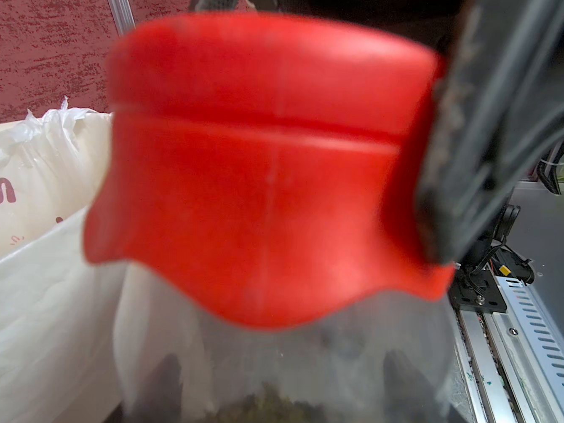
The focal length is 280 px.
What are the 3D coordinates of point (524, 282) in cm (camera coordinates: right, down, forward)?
(38.7, 10.6, 45.8)

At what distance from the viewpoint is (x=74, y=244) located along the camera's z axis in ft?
0.40

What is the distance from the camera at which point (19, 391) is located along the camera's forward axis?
0.12m

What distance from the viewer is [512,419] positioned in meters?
0.32

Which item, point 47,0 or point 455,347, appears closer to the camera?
point 455,347

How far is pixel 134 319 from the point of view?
6.5cm

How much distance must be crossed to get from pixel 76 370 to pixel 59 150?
0.22 m

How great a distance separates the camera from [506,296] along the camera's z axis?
43.9 centimetres

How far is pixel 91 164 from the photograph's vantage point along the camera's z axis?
0.28 meters

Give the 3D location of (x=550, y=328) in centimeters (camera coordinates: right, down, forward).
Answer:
(36.8, 14.9, 39.3)

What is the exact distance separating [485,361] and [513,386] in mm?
33

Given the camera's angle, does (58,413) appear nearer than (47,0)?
Yes

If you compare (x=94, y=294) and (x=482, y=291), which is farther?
(x=482, y=291)

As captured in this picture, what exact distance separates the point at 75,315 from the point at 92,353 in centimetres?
2.3

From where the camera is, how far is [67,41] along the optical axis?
582mm

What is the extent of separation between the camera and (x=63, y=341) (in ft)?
0.41

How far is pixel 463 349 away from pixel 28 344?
1.475 feet

